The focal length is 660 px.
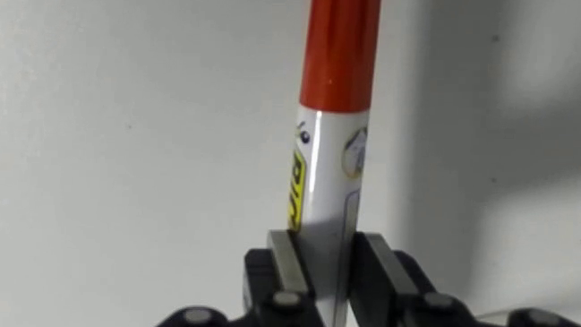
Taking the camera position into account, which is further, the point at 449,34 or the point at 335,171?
the point at 449,34

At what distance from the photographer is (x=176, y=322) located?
0.117 metres

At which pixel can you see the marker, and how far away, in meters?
(337, 162), 0.157 meters

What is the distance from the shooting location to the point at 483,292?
230mm

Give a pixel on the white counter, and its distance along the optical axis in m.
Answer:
[72,127], 0.205 m

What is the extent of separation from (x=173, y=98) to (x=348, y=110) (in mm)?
68

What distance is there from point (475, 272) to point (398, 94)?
70mm

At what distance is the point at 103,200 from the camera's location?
21.7 centimetres

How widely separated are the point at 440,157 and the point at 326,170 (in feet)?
0.208

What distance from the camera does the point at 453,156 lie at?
0.682 ft

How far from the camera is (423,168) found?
21.0cm

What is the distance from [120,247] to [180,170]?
0.039 m

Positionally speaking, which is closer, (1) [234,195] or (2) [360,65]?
(2) [360,65]

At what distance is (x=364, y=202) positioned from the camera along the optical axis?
0.215m

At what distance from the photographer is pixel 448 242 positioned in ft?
0.726

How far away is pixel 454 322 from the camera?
0.129 meters

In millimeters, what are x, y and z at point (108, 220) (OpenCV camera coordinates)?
(-63, 20, 220)

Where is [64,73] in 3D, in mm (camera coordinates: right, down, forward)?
(-70, -28, 197)
